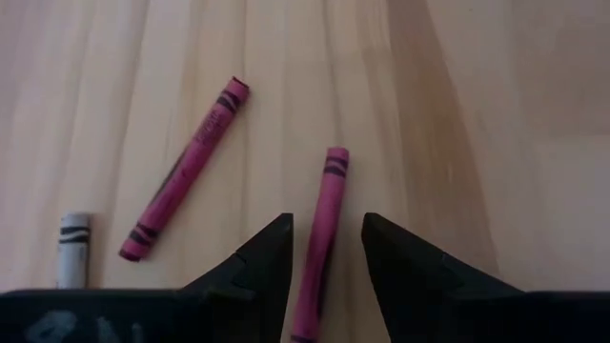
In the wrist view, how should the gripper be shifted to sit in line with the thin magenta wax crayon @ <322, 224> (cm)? 0.5 cm to the left / 0.5 cm up
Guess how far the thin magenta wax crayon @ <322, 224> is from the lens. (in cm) approx. 10.1 cm
